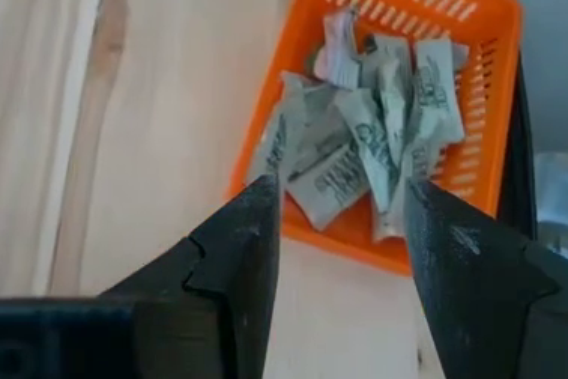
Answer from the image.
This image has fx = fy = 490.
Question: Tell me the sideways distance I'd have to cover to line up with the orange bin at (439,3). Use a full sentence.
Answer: The left/right gap between the gripper fingers and the orange bin measures 6.1 centimetres to the right.

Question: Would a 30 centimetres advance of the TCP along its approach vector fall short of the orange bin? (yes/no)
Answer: no

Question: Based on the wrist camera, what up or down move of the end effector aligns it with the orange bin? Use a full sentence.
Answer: Relative to where the jaws point in the wrist view, the orange bin is 2.5 centimetres up.

